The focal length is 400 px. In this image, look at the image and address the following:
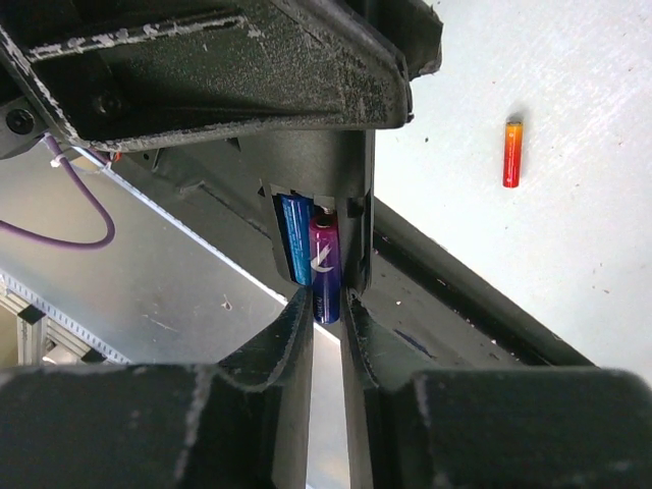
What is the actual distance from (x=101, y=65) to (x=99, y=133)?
0.016 meters

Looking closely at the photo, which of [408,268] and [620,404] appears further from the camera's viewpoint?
[408,268]

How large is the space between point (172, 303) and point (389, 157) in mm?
346

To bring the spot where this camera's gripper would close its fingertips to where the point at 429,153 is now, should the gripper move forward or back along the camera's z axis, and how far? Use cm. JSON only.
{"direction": "forward", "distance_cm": 13.8}

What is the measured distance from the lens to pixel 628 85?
0.225m

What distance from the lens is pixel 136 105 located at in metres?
0.099

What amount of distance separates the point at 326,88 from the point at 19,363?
3.061ft

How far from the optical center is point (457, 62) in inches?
9.79

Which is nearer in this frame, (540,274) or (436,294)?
(540,274)

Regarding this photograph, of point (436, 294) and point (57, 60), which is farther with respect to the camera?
point (436, 294)

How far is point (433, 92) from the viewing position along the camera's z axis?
0.865 ft

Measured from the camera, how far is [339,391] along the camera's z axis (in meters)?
0.483

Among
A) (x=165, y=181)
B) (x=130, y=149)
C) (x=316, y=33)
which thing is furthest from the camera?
(x=165, y=181)

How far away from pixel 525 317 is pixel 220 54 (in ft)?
1.092

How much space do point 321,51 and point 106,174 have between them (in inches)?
16.45

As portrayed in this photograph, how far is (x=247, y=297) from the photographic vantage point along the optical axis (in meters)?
0.443

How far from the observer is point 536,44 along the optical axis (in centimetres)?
22.9

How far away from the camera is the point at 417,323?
374 mm

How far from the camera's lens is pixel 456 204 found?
0.301 metres

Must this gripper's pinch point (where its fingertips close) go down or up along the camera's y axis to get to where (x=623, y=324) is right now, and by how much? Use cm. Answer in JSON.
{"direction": "down", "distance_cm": 4.3}

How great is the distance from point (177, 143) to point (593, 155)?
0.856 ft

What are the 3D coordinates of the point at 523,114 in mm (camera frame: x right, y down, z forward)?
(123, -85, 253)

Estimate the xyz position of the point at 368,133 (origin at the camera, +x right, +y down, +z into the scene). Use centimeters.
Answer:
(0.9, -2.8, 9.8)

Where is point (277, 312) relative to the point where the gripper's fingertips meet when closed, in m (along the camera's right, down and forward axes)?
(-0.057, 0.055, 0.289)

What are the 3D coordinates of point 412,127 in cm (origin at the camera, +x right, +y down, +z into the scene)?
(5.8, -8.5, 28.2)

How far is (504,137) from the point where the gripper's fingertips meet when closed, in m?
0.186

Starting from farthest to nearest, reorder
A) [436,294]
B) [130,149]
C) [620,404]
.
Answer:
[436,294] → [130,149] → [620,404]
